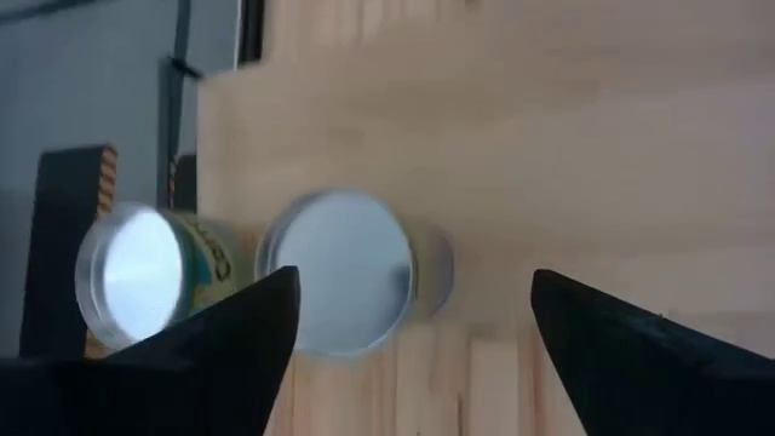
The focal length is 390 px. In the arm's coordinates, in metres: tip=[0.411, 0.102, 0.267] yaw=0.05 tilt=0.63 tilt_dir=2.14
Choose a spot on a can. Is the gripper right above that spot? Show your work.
Can: pixel (369, 254)
Going straight down, the gripper lands at: (483, 294)
Gap right in the picture ≈ -0.029 m
Gap up in the picture ≈ 0.013 m
Picture right, in the arm's axes = (cos(yaw), sin(yaw)) = (cos(0.05), sin(0.05)) = (0.999, 0.050)
Picture up, in the arm's axes = (-sin(yaw), cos(yaw)) = (-0.050, 0.999)
Move = gap right * picture right + gap up * picture up = -0.029 * (0.999, 0.050) + 0.013 * (-0.050, 0.999) = (-0.030, 0.012) m
Goal = tip + move = (0.411, 0.102) + (-0.030, 0.012) = (0.381, 0.114) m
Length of the move = sqrt((-0.030)^2 + 0.012^2) = 0.032 m
Lined up (within 0.02 m)? 0.032 >= 0.02, so no
